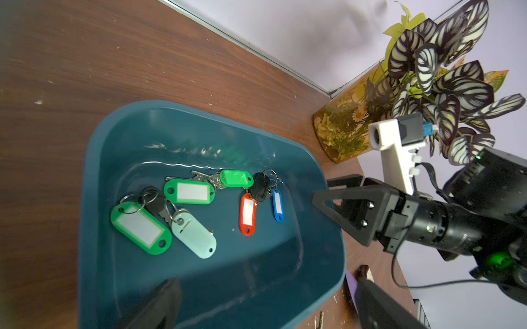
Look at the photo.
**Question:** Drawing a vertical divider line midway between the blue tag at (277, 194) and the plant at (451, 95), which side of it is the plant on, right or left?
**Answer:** right

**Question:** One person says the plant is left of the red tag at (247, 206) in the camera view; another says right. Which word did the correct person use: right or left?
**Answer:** right

